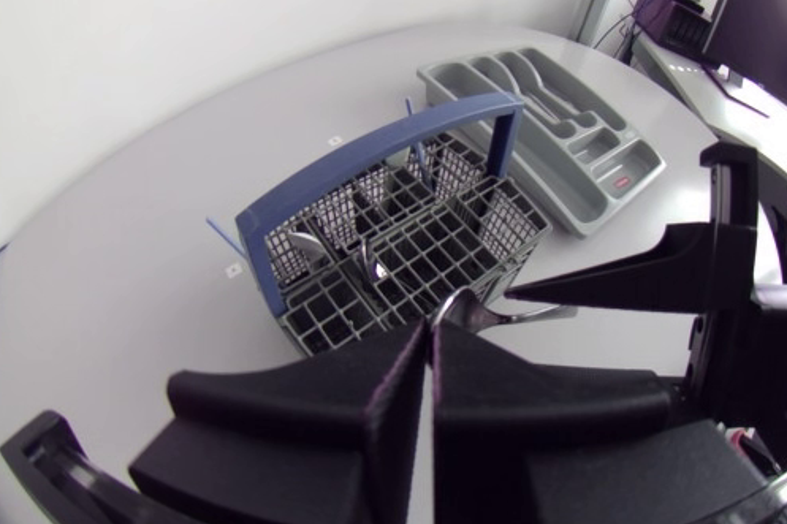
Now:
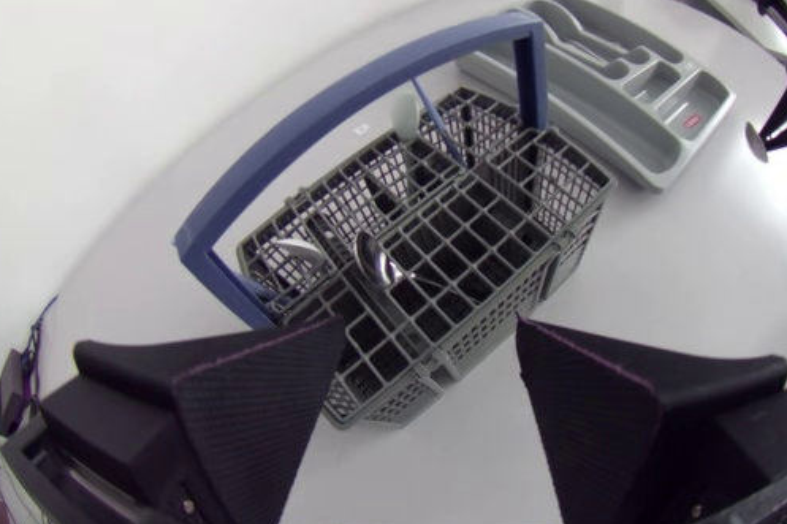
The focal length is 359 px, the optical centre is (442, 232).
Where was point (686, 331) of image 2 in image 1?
[593, 350]
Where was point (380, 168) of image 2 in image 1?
[365, 183]
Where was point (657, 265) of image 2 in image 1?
hidden
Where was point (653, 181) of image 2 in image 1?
[579, 228]
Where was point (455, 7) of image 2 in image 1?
[432, 40]
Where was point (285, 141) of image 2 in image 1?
[347, 165]
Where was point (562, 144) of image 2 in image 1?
[515, 192]
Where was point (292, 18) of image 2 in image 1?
[285, 19]
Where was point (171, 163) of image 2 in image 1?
[143, 134]
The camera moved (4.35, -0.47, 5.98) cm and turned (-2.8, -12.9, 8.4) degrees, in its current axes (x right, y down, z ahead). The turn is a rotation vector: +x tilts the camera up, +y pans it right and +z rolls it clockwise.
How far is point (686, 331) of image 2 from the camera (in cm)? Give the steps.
In image 1: (593, 350)
Lens distortion: too large to triangulate
Depth by eye: about 25.7 cm
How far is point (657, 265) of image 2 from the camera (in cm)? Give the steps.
In image 1: hidden, so can't triangulate
Depth by eye: about 29.5 cm
